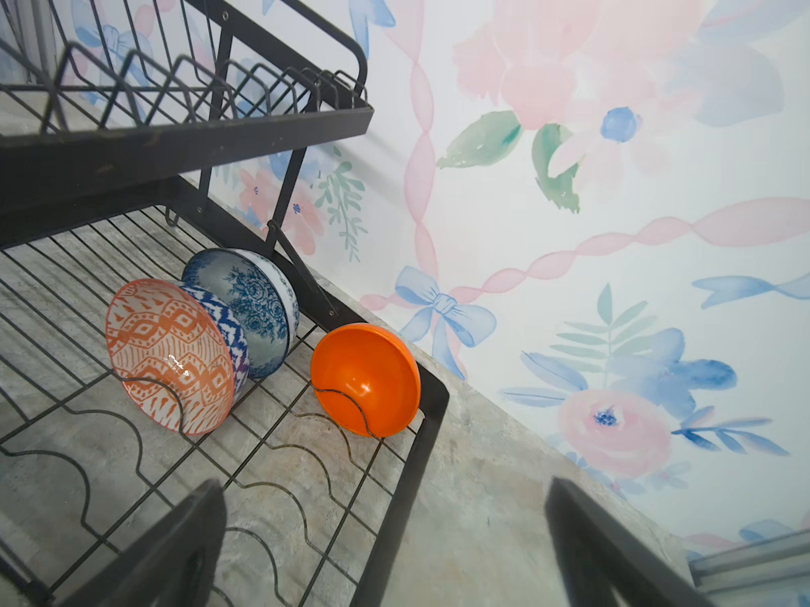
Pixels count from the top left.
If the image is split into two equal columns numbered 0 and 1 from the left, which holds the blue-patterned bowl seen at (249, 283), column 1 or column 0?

Column 0

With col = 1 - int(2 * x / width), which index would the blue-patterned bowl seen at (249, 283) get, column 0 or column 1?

Column 1

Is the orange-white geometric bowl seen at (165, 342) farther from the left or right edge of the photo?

Right

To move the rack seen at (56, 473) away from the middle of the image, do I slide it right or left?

Left

